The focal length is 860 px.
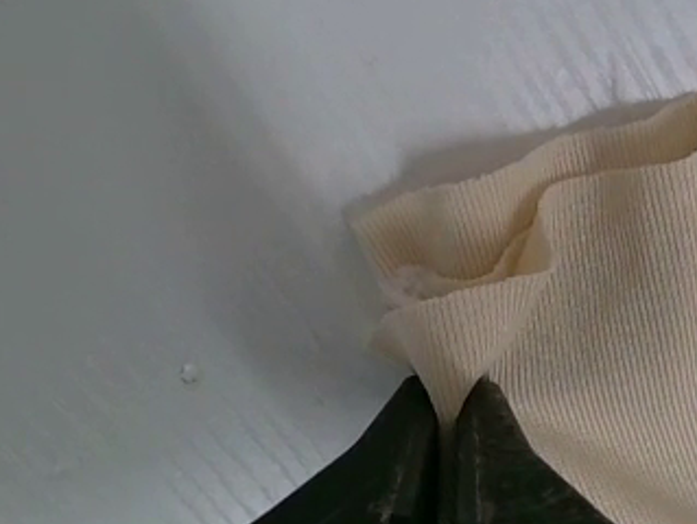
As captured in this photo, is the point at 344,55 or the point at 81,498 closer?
the point at 344,55

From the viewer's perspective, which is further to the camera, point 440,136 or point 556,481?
point 440,136

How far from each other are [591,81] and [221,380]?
3.10 inches

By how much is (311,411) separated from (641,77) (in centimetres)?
7.9

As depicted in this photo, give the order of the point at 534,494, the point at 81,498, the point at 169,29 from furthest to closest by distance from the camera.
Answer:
the point at 81,498 > the point at 169,29 > the point at 534,494

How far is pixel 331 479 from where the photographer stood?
3.85 inches

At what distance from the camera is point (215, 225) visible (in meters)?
0.141

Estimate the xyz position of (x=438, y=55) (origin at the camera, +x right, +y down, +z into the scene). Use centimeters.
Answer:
(1.4, -3.2, 13.4)

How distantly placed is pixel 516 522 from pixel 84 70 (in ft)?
0.307

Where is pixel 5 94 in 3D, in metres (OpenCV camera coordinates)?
(-0.050, -0.024, 0.136)

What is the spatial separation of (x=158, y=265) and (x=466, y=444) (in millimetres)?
61

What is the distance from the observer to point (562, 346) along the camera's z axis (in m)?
0.142

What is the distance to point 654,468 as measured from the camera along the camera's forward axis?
14.9cm

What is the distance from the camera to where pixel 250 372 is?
0.486 feet

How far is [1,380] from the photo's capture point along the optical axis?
0.486ft

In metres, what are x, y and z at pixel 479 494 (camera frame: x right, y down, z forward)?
(0.014, 0.025, 0.090)

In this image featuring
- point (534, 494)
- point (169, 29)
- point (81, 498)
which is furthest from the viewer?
point (81, 498)

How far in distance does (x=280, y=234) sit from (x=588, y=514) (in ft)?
0.244

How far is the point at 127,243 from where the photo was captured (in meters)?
0.142

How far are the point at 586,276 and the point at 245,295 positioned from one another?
56 millimetres

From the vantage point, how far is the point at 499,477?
0.310 ft

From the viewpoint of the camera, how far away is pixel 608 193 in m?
0.135

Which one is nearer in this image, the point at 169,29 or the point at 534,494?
the point at 534,494
